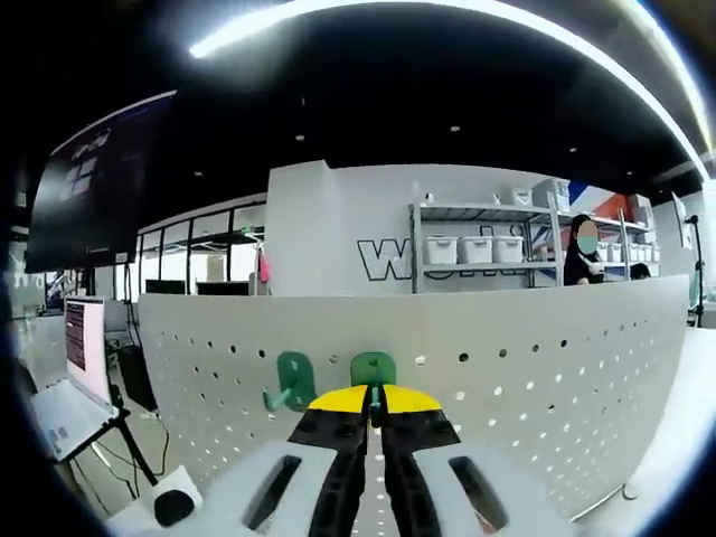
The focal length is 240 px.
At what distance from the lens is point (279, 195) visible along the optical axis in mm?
2648

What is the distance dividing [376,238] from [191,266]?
3.289 meters

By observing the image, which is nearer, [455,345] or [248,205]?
[455,345]

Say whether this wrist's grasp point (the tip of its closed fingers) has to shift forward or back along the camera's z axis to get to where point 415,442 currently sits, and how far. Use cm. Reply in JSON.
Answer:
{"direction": "back", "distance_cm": 6.9}

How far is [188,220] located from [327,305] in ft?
15.481

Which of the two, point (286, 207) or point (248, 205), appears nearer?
point (286, 207)

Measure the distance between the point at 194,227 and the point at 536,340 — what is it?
15.404 feet

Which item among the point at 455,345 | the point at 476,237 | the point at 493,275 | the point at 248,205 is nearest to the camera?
the point at 455,345

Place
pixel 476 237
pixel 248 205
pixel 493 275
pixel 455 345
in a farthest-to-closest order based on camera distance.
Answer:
1. pixel 248 205
2. pixel 493 275
3. pixel 476 237
4. pixel 455 345

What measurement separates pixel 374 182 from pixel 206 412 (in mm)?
2813

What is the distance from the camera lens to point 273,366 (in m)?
0.138

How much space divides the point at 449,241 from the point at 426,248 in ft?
0.701

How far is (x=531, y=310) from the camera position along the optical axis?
120 millimetres

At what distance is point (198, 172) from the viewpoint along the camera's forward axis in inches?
104.02

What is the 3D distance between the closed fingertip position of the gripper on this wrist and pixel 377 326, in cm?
2.8

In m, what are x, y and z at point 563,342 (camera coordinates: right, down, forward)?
(0.129, 0.046, 0.116)

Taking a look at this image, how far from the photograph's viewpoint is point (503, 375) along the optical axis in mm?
120

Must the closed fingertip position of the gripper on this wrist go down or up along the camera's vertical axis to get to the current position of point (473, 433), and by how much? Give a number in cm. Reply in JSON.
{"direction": "down", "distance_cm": 5.1}

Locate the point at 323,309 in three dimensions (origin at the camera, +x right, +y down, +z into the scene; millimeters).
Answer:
(-28, 20, 135)

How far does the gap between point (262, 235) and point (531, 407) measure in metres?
3.522

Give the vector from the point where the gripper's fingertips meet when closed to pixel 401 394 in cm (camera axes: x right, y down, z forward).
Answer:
(0.2, -0.1, -3.1)

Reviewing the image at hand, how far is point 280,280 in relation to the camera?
99.57 inches

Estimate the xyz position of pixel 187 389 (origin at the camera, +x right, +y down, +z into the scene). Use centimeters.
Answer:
(-17.5, 11.0, 15.3)

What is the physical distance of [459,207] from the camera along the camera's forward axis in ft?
6.749

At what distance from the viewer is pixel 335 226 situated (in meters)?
2.653

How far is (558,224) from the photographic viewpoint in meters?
1.908
